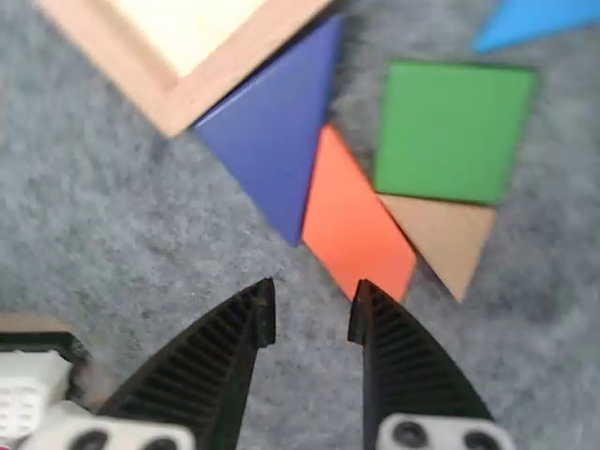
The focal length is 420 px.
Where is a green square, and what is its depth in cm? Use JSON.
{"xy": [455, 130], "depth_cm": 11.6}
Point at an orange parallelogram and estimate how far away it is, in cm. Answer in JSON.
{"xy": [356, 226], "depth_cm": 13.3}
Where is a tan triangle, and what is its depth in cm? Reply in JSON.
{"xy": [449, 239], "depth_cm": 13.2}
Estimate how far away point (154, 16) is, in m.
0.11
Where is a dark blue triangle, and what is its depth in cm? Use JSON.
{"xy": [277, 141], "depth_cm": 11.8}
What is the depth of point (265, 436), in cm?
19.3
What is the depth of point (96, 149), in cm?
13.1
